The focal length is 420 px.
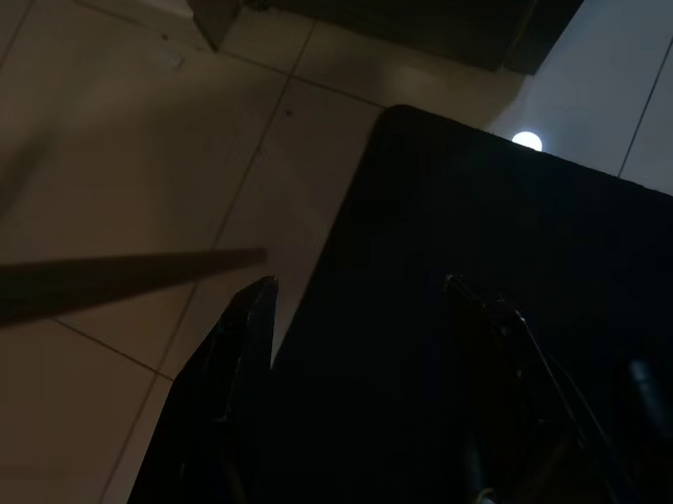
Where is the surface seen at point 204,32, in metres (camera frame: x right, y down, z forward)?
(-0.250, -0.419, 0.790)

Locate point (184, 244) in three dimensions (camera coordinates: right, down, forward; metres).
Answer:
(-0.286, -0.017, 0.792)

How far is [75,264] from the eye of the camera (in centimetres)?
36.4

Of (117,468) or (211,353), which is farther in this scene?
(117,468)

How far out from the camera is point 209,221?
79.2cm

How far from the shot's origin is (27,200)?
2.782ft

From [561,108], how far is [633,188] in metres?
0.17

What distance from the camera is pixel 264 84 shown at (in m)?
0.81

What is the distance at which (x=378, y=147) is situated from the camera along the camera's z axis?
74.7cm

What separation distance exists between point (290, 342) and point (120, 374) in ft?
1.11

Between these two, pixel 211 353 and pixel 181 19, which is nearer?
pixel 211 353

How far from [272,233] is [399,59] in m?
0.40

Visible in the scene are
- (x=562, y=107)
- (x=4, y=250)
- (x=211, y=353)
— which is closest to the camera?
(x=211, y=353)

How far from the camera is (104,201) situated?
83.0 cm

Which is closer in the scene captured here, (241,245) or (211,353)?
(211,353)

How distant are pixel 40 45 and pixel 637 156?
1.17 m

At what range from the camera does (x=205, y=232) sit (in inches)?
31.05

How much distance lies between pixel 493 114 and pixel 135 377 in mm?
799

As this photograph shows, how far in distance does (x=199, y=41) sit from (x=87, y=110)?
273 mm

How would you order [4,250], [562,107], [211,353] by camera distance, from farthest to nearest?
[4,250] → [562,107] → [211,353]

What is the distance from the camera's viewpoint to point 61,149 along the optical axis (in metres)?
0.85

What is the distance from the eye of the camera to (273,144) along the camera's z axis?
0.79 m

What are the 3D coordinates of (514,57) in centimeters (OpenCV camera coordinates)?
(29.3, -32.2, 68.5)
